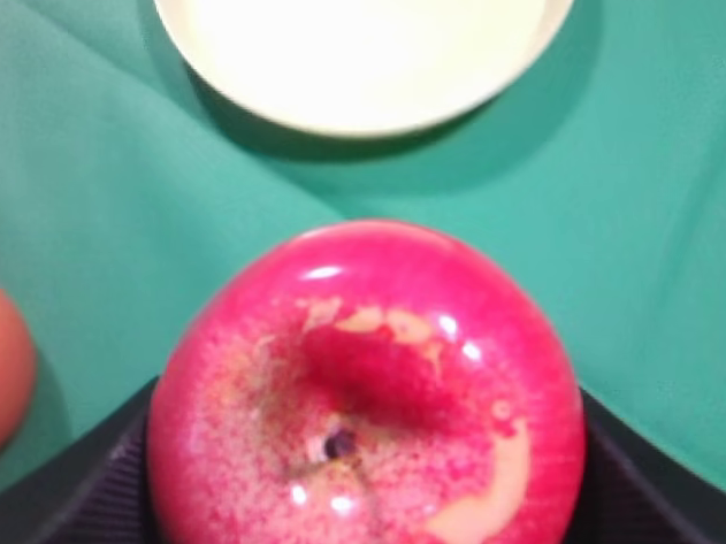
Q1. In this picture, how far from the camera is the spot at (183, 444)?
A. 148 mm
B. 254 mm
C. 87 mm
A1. C. 87 mm

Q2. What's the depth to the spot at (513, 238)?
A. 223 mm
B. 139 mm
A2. A. 223 mm

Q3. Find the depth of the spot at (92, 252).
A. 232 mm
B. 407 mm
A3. A. 232 mm

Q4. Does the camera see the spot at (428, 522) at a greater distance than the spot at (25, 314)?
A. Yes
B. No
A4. B. No

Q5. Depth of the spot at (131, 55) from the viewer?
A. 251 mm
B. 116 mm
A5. A. 251 mm

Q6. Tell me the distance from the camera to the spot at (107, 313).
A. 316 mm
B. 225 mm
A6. B. 225 mm

